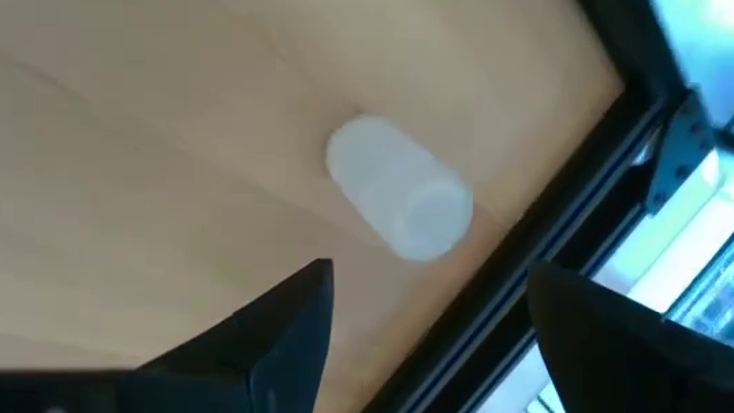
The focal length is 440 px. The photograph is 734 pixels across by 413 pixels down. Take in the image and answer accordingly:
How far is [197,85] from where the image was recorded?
15.1 cm

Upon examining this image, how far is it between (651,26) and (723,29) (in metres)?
0.07

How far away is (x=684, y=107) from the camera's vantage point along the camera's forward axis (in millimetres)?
237

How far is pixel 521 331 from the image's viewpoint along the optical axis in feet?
0.89

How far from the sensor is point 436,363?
262mm

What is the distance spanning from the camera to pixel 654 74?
0.736ft

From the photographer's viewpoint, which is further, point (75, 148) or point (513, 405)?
point (513, 405)

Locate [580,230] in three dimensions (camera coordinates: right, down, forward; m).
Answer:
(0.133, 0.015, 0.264)

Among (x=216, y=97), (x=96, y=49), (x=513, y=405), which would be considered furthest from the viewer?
(x=513, y=405)

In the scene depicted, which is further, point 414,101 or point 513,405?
point 513,405

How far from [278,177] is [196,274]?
0.174 feet

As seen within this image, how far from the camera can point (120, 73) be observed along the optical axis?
14.1 cm

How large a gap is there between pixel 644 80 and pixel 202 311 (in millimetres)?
252

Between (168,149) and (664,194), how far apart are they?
0.928 ft

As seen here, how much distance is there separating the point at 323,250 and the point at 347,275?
2.1 cm

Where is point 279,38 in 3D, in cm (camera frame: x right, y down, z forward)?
(-3.0, -5.9, 15.5)

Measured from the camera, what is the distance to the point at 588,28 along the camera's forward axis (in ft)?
0.69

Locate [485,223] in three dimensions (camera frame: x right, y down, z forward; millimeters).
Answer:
(67, 10, 243)

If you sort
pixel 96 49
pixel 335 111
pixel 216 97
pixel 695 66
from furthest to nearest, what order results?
pixel 695 66
pixel 335 111
pixel 216 97
pixel 96 49

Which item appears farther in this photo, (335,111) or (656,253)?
(656,253)

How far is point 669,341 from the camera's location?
0.06 m

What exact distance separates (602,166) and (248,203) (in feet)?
0.63

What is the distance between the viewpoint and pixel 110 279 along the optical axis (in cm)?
17.0
